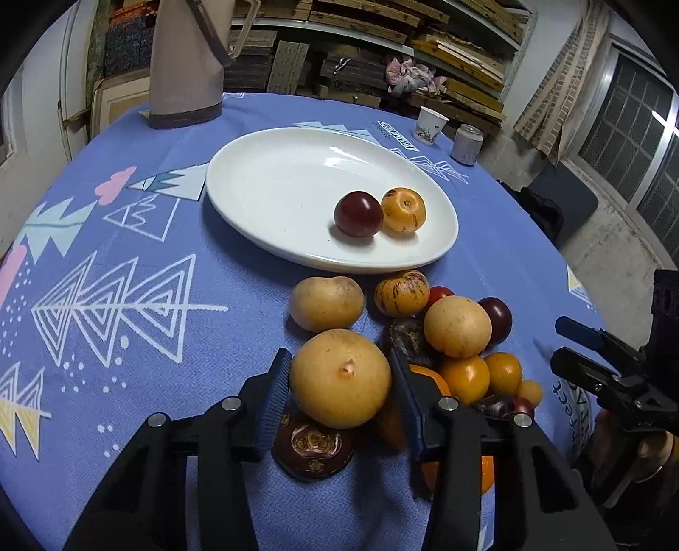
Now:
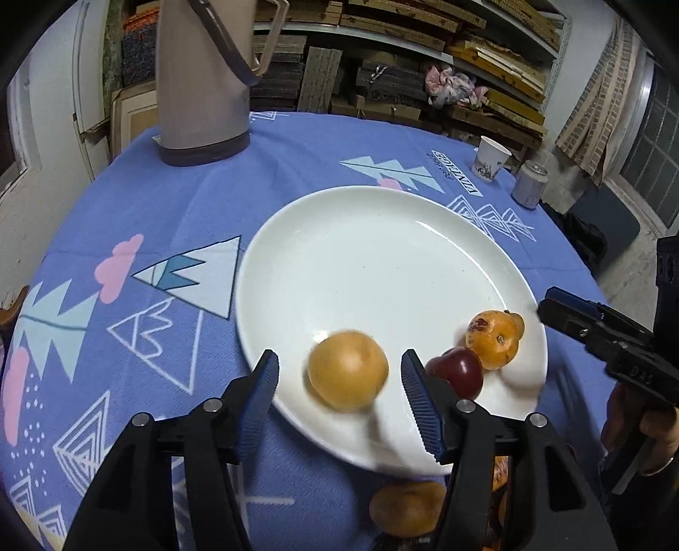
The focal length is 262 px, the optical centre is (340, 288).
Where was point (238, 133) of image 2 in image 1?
[213, 104]
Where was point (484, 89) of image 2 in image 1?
[443, 79]
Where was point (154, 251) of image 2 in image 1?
[145, 173]
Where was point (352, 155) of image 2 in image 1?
[305, 120]
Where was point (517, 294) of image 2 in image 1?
[431, 195]
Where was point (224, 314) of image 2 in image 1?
[195, 198]
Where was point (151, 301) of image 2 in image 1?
[141, 198]
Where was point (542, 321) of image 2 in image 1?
moved
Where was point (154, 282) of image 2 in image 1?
[144, 188]
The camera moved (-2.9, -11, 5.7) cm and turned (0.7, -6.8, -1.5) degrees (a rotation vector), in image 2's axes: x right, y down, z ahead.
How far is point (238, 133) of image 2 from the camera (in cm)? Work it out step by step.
In image 1: (213, 104)
Lens distortion: too large to triangulate
Depth by eye ≈ 32.9 cm
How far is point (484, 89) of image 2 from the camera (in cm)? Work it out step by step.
In image 1: (443, 79)
Lens distortion: too large to triangulate
Depth by eye ≈ 95.3 cm
